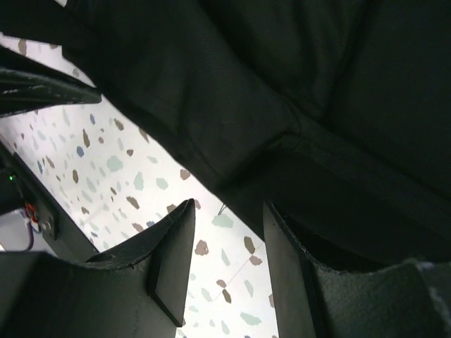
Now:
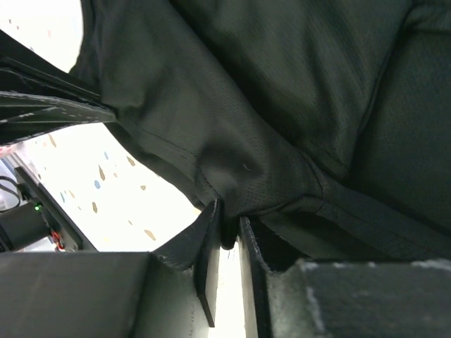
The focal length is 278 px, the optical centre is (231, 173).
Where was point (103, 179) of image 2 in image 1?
[88, 146]
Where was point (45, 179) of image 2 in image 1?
[21, 147]
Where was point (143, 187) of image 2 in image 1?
[129, 152]
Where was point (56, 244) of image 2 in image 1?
[29, 218]
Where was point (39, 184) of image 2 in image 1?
[14, 153]
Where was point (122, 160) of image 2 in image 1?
[110, 124]
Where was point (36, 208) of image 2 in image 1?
[11, 178]
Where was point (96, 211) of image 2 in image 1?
[76, 181]
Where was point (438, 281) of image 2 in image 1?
on the gripper
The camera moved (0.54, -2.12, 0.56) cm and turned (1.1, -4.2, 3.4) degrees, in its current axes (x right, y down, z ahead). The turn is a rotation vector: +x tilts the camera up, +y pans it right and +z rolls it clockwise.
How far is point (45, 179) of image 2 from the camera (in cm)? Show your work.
Same point in image 1: (21, 147)
Lens distortion: small
Without the rotation = (21, 147) rotated by (-1.1, 4.2, -3.4) degrees = (51, 165)
Parallax in y = 165 - 179 = -14 px
Pixels from centre = 165 - 173 = -8 px
Depth = (focal length · move down - pixels from centre · move ahead) / parallax = (278 · (-2.12) - (-8) · 0.56) / (-14) = (-589.36 - (-4.48)) / (-14) = -584.88 / (-14) = 41.8 cm
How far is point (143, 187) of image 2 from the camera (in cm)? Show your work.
Same point in image 1: (129, 152)
Lens distortion: small
Without the rotation = (129, 152) rotated by (-1.1, 4.2, -3.4) degrees = (151, 163)
Parallax in y = 163 - 187 = -24 px
Pixels from centre = 163 - 173 = -10 px
Depth = (focal length · move down - pixels from centre · move ahead) / parallax = (278 · (-2.12) - (-10) · 0.56) / (-24) = (-589.36 - (-5.6)) / (-24) = -583.76 / (-24) = 24.3 cm
